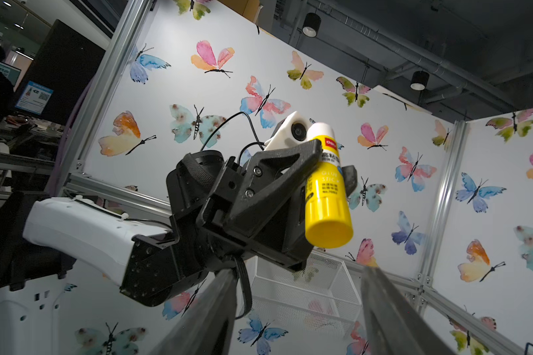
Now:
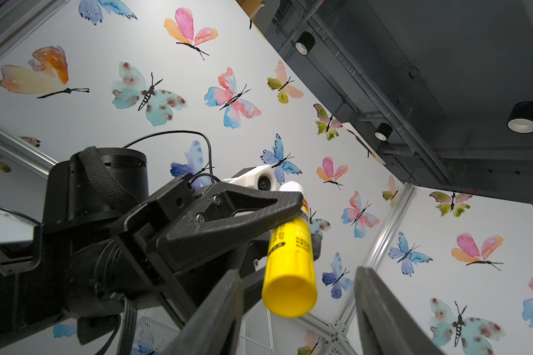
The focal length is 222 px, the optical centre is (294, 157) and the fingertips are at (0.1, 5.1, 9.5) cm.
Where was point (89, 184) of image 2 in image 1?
[194, 179]
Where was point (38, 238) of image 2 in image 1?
[174, 224]
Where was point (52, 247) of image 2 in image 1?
[183, 228]
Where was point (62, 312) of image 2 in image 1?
[202, 268]
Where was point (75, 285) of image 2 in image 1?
[202, 249]
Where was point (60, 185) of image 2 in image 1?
[175, 187]
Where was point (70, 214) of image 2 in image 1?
[187, 204]
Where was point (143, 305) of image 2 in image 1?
[246, 258]
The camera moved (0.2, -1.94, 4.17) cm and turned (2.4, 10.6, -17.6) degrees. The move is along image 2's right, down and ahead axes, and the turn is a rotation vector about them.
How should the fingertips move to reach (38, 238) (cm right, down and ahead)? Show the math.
In image 1: (174, 224)
Lens distortion: small
Without the rotation = (174, 224) rotated by (-2.4, -10.6, 17.6) degrees = (93, 192)
Disparity in x = 93 - 38 = 55 px
Pixels from centre = 93 - 294 = -201 px
Depth = (focal length × move right - pixels from centre × move ahead) / disparity = (222 × 0.2 - (-201) × 4.17) / 55 = (44.4 - (-838.17)) / 55 = 882.57 / 55 = 16.0 cm
Right of the camera ≈ -18.6 cm
Down from the camera ≈ 5.5 cm
Offset = (right, down, depth) - fingertips = (-18.6, 5.5, 16.0) - (0.1, 5.1, 9.5) = (-18.7, 0.4, 6.5) cm
Between the fingers? no
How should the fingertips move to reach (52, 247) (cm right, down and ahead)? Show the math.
In image 1: (183, 228)
Lens distortion: small, but non-square pixels can throw off triangulation
Depth by eye ≈ 15.9 cm
Right of the camera ≈ -17.4 cm
Down from the camera ≈ 6.1 cm
Offset = (right, down, depth) - fingertips = (-17.4, 6.1, 15.9) - (0.1, 5.1, 9.5) = (-17.5, 1.0, 6.4) cm
Between the fingers? no
